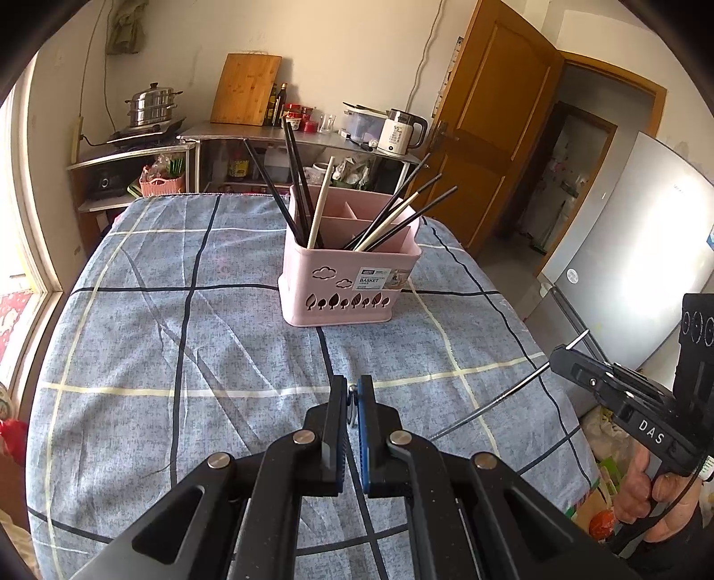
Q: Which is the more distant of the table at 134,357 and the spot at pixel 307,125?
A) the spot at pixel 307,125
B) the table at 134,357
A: A)
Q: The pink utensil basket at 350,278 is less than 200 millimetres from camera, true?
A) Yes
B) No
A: B)
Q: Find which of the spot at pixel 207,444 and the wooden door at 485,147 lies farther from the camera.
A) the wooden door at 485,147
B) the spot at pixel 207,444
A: A)
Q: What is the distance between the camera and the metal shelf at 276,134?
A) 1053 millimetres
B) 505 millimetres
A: A)
